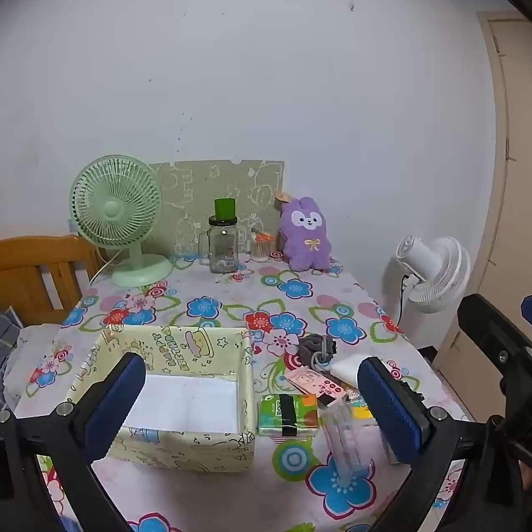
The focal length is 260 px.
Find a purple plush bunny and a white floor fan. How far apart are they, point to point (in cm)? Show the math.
Purple plush bunny: at (301, 222), depth: about 68.0 cm
White floor fan: at (438, 266), depth: about 69.4 cm
Offset in the image plane: about 50.5 cm
Depth offset = 69.4 - 68.0 = 1.4 cm
Distance = sqrt(offset in the image plane^2 + depth offset^2) = sqrt(50.5^2 + 1.4^2) = 50.5 cm
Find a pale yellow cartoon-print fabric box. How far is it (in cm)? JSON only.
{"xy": [213, 352], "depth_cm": 32.5}
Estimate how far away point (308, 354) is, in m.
0.380
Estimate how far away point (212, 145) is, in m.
0.639
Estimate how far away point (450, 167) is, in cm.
73.0
